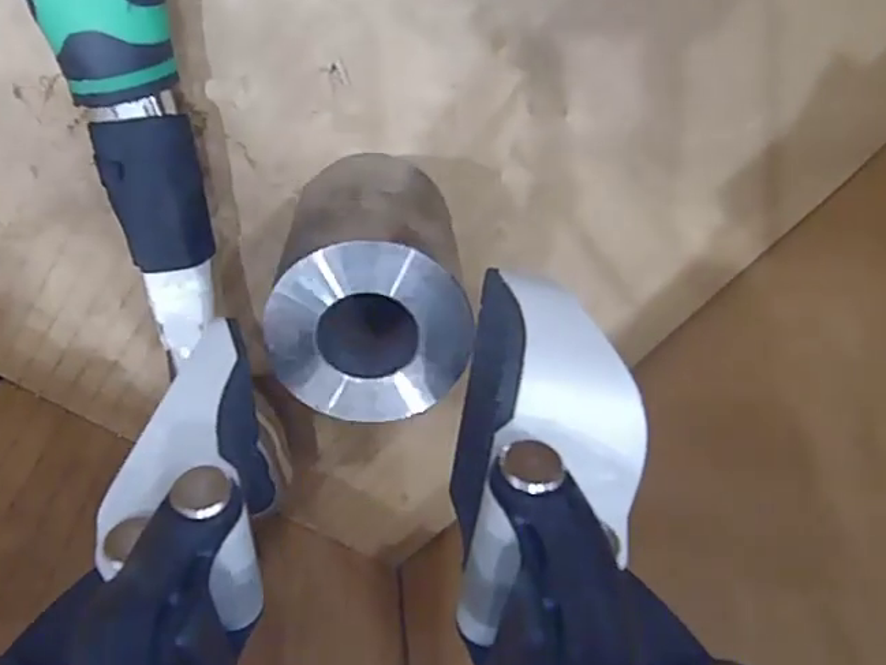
- What's the grasp width for the short steel cylinder? Give it in cm. Reply in plain English.
- 3.6 cm
